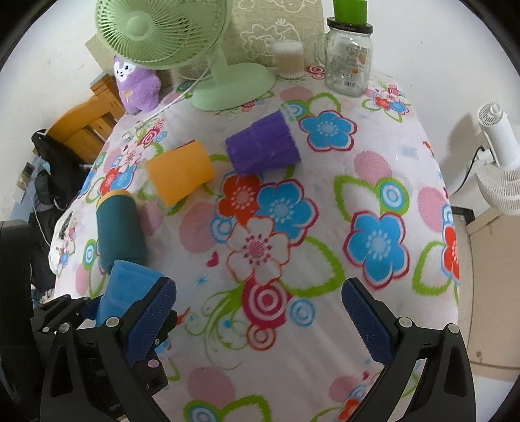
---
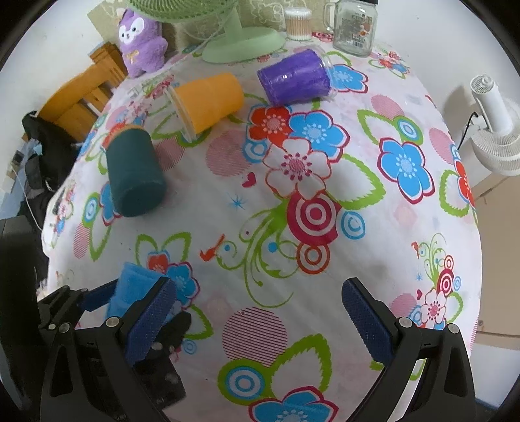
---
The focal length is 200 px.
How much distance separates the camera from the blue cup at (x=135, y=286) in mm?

It's about 137 mm away.

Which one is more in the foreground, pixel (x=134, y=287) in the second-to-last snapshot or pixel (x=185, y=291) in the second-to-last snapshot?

Pixel (x=134, y=287) in the second-to-last snapshot is nearer the lens.

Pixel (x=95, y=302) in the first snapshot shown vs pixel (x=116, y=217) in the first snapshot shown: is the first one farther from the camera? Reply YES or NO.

NO

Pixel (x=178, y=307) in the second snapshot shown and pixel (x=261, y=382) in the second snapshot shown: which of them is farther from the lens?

Pixel (x=178, y=307) in the second snapshot shown lies farther out.

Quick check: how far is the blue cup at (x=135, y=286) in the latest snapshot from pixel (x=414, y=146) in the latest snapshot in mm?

They're about 339 mm apart.

